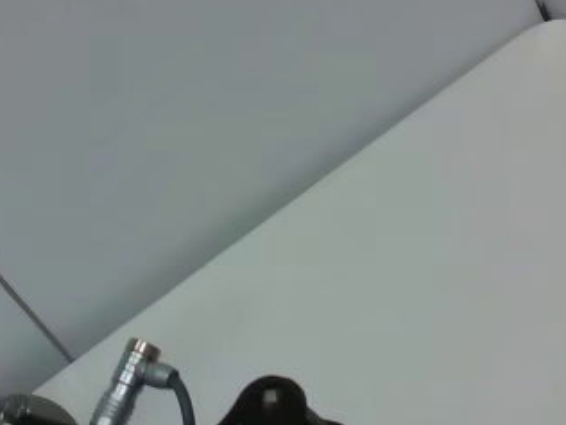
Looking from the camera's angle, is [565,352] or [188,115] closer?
[565,352]

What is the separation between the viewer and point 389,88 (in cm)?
76.6

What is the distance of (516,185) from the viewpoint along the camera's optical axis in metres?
0.63

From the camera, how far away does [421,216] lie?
2.121 ft

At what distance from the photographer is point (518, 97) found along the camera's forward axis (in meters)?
0.69

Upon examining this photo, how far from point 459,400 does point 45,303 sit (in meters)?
0.32

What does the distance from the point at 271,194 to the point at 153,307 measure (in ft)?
0.39

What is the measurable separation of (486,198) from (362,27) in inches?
6.78

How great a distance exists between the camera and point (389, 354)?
568 mm

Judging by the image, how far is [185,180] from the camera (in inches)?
28.74

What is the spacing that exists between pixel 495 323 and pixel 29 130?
31.2 centimetres

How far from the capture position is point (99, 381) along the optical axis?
0.68m

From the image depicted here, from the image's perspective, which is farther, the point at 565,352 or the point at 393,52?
the point at 393,52

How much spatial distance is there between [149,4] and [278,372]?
0.24 meters

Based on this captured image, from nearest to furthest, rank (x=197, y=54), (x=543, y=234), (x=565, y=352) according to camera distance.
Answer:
1. (x=565, y=352)
2. (x=543, y=234)
3. (x=197, y=54)

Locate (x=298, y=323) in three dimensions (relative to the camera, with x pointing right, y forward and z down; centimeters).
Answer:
(0.9, 62.4, 6.4)

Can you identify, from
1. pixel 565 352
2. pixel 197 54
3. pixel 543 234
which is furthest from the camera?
pixel 197 54

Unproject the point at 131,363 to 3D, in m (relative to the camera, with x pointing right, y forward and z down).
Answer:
(-0.040, 0.281, 0.039)

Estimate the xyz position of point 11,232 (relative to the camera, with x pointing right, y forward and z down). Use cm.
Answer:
(-17.6, 69.5, 1.3)

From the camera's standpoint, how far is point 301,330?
0.62m

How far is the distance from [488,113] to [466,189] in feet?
0.24

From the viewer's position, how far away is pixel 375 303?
60.5 cm
